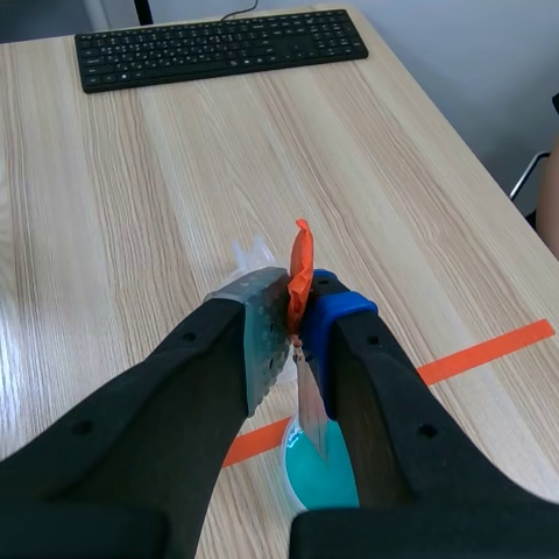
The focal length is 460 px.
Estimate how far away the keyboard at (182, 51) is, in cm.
68.2
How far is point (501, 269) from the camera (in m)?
0.529
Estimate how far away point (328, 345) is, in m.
0.105
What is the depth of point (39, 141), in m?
0.556
